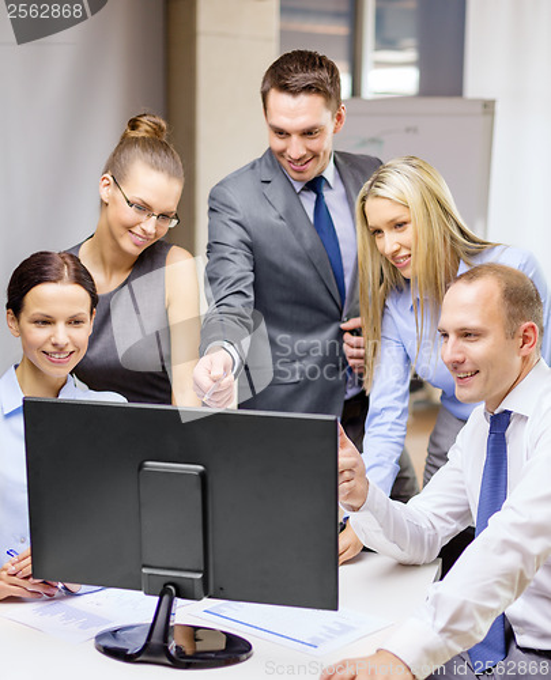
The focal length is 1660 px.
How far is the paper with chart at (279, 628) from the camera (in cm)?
283.4
